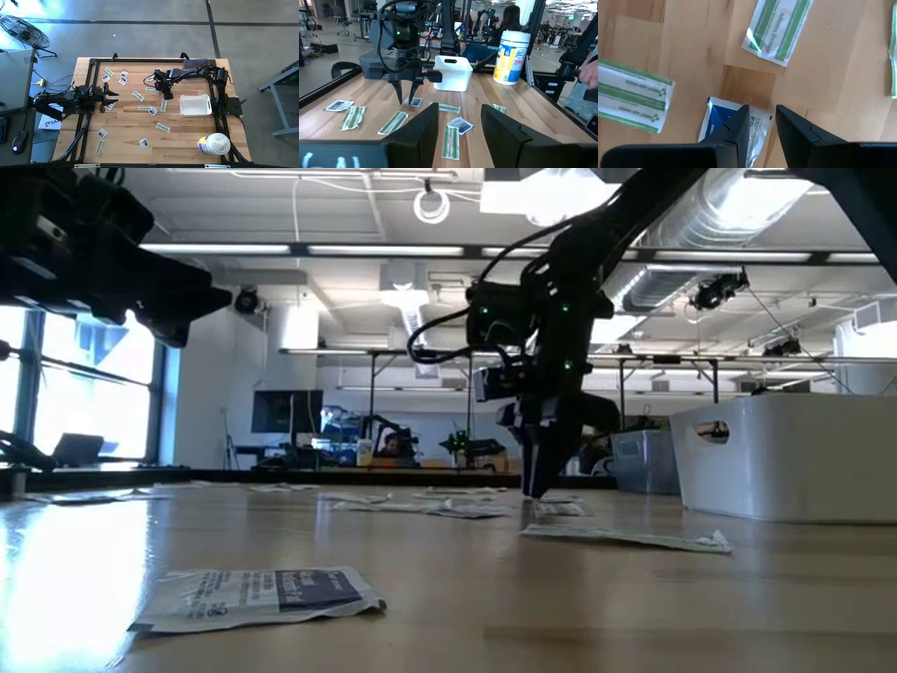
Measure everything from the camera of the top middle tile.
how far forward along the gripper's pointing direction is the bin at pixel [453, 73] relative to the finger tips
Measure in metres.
About 0.399 m.
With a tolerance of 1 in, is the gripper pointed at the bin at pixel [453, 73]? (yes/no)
No
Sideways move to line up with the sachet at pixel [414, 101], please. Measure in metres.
Something like 0.118 m left.
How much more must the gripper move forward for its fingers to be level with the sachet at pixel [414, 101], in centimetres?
Around 31.7 cm to go.
